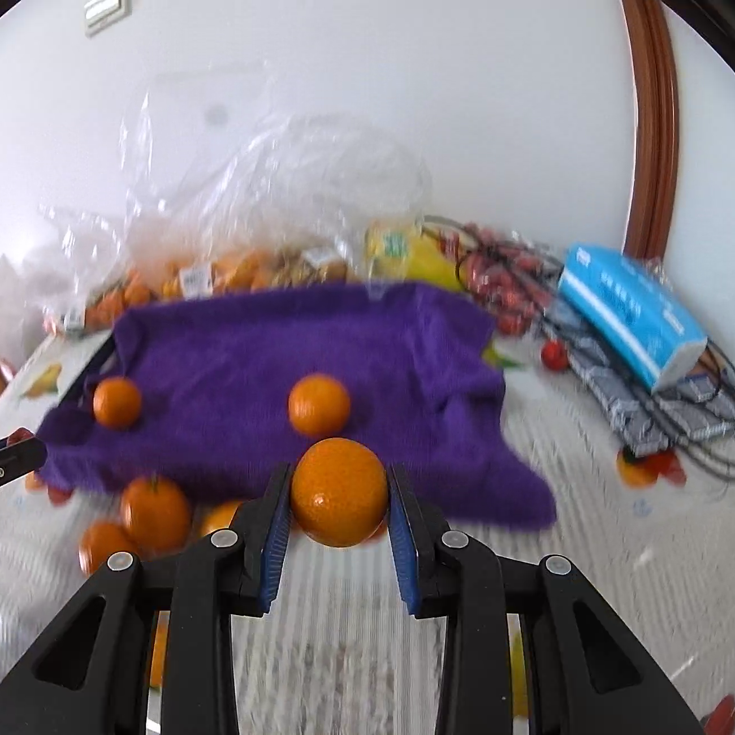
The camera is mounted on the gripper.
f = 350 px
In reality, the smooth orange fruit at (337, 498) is three centimetres wide.
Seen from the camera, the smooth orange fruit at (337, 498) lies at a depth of nine centimetres.
